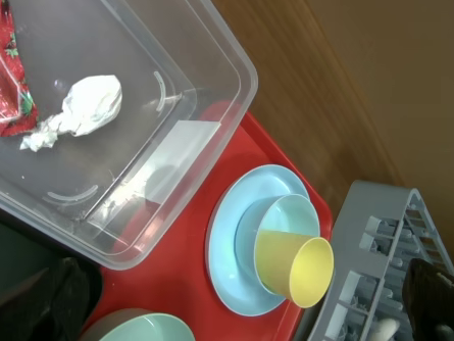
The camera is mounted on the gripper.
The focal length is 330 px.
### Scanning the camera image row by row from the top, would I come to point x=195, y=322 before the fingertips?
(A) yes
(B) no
B

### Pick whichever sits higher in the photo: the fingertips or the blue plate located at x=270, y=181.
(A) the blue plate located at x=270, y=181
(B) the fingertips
A

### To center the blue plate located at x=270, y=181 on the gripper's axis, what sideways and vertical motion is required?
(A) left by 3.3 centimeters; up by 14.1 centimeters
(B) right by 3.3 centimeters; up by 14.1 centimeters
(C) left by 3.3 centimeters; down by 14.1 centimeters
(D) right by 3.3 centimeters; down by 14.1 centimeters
D

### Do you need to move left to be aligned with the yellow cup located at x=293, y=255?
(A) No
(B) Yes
A

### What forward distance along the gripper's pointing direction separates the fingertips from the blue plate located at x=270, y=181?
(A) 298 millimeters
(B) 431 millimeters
A

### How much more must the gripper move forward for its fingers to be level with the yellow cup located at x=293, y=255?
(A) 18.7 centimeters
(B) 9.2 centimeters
A

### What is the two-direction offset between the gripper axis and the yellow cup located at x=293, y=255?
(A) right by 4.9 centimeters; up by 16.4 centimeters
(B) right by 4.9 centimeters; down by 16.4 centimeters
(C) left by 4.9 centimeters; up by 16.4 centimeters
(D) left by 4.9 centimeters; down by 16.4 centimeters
B

